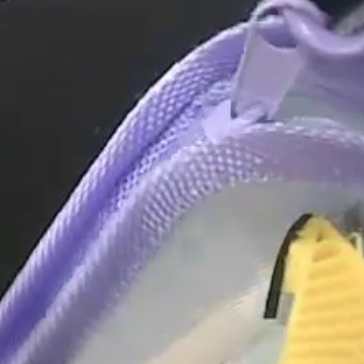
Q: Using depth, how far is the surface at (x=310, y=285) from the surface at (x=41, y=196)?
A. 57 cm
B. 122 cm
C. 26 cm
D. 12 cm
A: C. 26 cm
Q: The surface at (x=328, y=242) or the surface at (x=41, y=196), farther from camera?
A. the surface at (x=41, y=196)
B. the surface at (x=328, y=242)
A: A. the surface at (x=41, y=196)
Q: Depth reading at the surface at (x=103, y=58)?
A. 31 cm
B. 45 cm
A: B. 45 cm
